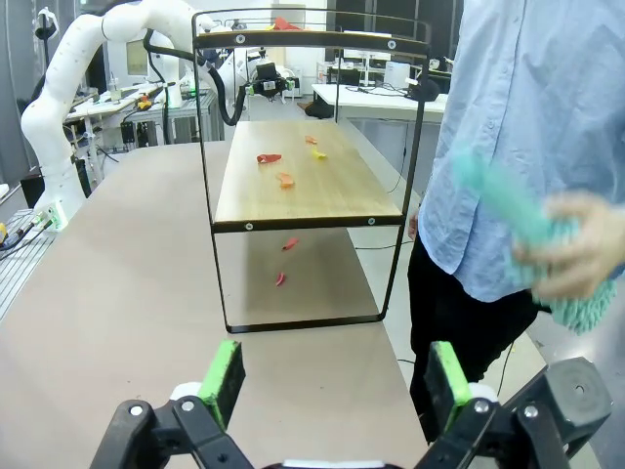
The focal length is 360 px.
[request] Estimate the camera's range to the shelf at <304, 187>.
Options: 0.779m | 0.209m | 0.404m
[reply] 0.404m
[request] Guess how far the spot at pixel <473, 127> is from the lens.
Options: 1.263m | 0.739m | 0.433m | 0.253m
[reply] 0.433m
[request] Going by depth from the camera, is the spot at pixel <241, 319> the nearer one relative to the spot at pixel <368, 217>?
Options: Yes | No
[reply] No
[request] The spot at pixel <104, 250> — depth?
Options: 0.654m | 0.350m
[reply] 0.654m
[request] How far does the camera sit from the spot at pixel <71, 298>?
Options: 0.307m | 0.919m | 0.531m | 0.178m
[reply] 0.531m
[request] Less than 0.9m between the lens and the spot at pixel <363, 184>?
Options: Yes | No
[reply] Yes
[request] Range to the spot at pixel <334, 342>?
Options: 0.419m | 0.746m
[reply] 0.419m
